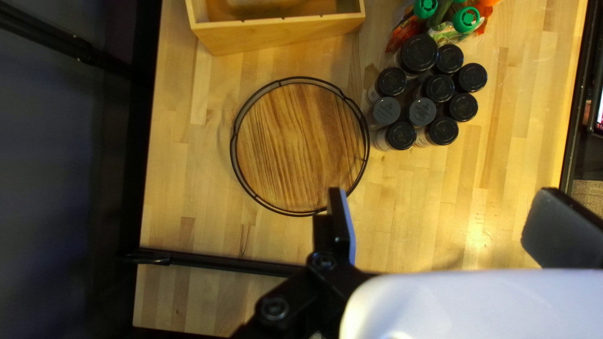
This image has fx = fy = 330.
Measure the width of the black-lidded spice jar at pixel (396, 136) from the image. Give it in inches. 1.6 inches
